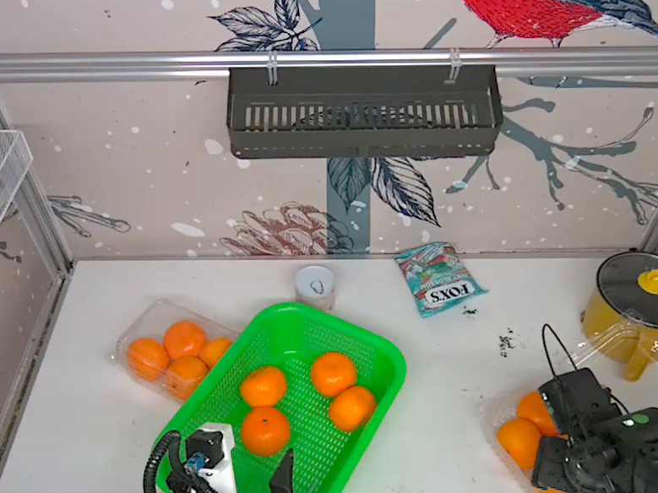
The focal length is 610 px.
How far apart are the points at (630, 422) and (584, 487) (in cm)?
14.1
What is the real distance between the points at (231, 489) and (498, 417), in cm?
52.0
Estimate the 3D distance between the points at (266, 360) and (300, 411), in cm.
10.7
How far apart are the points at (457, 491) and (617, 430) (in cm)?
37.0
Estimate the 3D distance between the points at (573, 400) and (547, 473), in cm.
14.1
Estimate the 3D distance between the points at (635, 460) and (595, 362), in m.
0.43
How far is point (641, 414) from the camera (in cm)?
62.7
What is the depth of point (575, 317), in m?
1.13
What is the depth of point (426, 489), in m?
0.92
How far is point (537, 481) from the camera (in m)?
0.78
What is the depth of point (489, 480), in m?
0.93
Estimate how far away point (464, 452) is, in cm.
96.5
